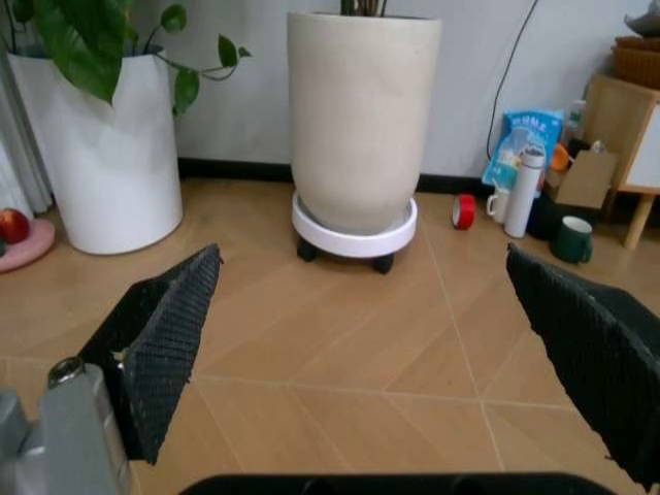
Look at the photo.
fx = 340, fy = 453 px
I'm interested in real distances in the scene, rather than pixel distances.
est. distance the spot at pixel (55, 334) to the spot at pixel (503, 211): 137 cm.
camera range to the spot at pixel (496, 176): 121 cm.
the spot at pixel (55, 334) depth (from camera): 76 cm.
